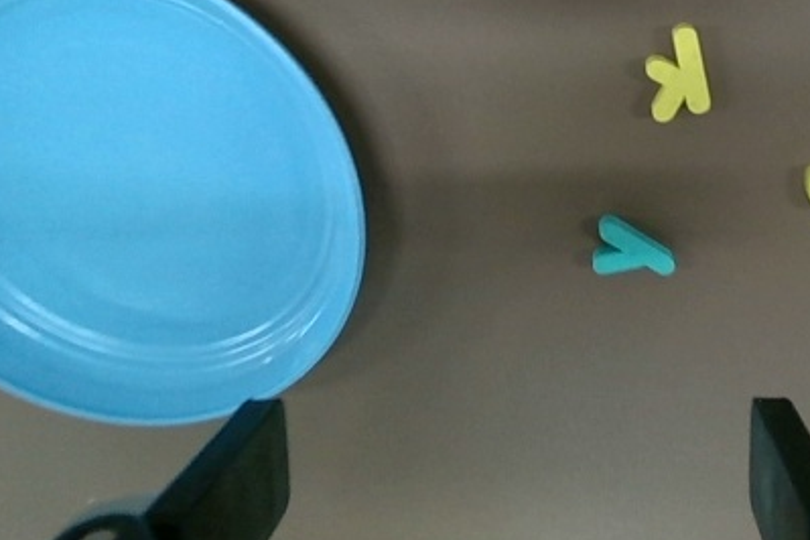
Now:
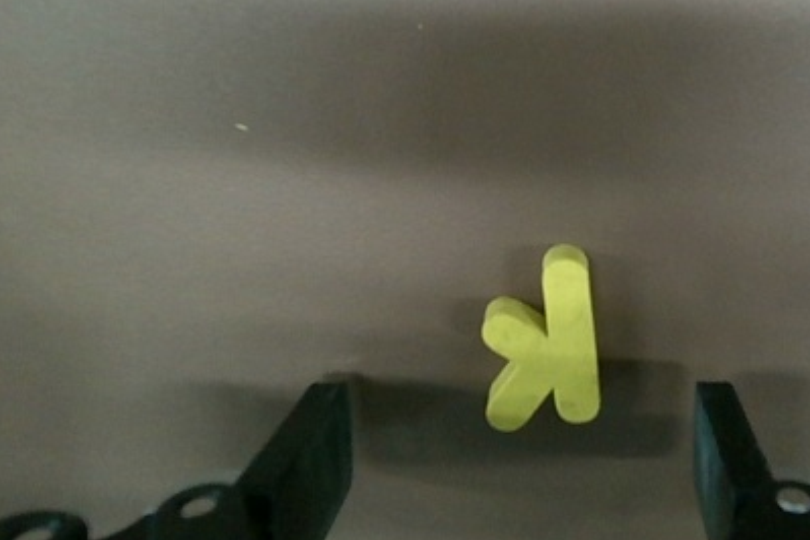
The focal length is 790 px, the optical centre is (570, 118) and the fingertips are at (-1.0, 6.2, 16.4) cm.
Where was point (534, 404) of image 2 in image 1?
[676, 105]
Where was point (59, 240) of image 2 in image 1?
[427, 52]
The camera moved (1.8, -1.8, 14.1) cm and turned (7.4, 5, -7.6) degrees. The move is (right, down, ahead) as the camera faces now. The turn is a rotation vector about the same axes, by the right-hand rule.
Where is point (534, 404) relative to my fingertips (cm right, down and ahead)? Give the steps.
Match in image 1: (676, 105)
Lens distortion: small
Without the rotation = (676, 105) rotated by (-7.4, -5, 7.6) degrees = (601, 216)
Shift in y = 216 - 404 = -188 px
Pixels from centre = 216 - 118 = 98 px
Depth = (focal length * move down - pixels from centre * move ahead) / shift = (790 * (-1.8) - 98 * 14.1) / (-188) = (-1422 - 1381.8) / (-188) = -2803.8 / (-188) = 14.9 cm
Right of the camera = (x - centre x) * depth / focal length = (534 - 570) * 14.9 / 790 = -0.7 cm
Down from the camera = (y - centre y) * depth / focal length = (404 - 118) * 14.9 / 790 = 5.4 cm
From the fingertips = (right, down, depth) - fingertips = (-0.7, 5.4, 14.9) - (-1.0, 6.2, 16.4) = (0.3, -0.8, -1.5) cm
Between the fingers? yes
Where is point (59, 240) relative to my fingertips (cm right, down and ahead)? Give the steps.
Match in image 1: (427, 52)
Lens distortion: small
Without the rotation = (427, 52) rotated by (-7.4, -5, 7.6) degrees = (359, 130)
Shift in x = 359 - 59 = 300 px
Pixels from centre = 359 - 570 = -211 px
Depth = (focal length * move right - pixels from centre * move ahead) / shift = (790 * 1.8 - (-211) * 14.1) / 300 = (1422 - (-2975.1)) / 300 = 4397.1 / 300 = 14.7 cm
Right of the camera = (x - centre x) * depth / focal length = (59 - 570) * 14.7 / 790 = -9.5 cm
Down from the camera = (y - centre y) * depth / focal length = (240 - 118) * 14.7 / 790 = 2.3 cm
From the fingertips = (right, down, depth) - fingertips = (-9.5, 2.3, 14.7) - (-1.0, 6.2, 16.4) = (-8.5, -3.9, -1.7) cm
Between the fingers? no
